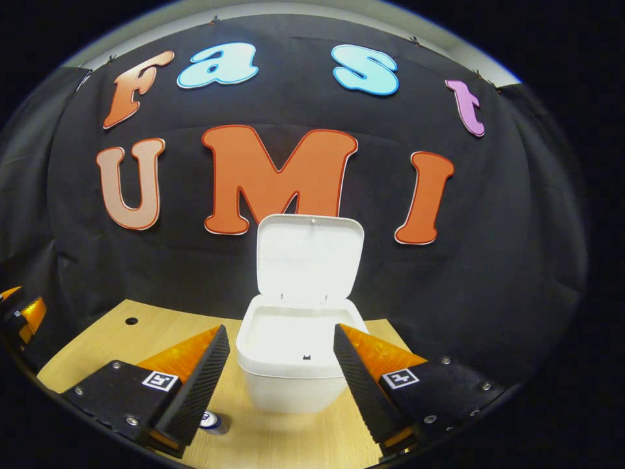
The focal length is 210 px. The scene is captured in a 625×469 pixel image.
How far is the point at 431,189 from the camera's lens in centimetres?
51.3

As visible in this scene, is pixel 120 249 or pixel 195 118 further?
pixel 120 249

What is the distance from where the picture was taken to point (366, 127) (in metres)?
0.43

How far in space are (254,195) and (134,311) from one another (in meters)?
0.68

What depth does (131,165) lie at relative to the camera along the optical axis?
373 millimetres

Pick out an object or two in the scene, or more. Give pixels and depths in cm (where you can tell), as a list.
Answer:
- pop can (211, 421)
- white garbage bin (292, 364): 21.3 cm
- wooden desktop (120, 345): 33.2 cm

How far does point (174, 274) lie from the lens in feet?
1.72

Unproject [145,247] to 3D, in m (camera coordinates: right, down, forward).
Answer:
(-0.491, 0.043, 0.476)

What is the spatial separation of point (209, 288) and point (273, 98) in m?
0.61

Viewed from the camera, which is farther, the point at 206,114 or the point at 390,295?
the point at 390,295

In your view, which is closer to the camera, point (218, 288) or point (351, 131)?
point (351, 131)

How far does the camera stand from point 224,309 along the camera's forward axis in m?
0.60

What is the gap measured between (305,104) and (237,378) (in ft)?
2.54

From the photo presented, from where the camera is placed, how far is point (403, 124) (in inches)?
17.30

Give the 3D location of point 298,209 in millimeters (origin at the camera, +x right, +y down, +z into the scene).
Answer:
(-32, -66, 482)

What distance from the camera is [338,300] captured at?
1.319ft

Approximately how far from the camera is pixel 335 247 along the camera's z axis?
0.37m

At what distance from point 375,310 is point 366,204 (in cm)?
42.6
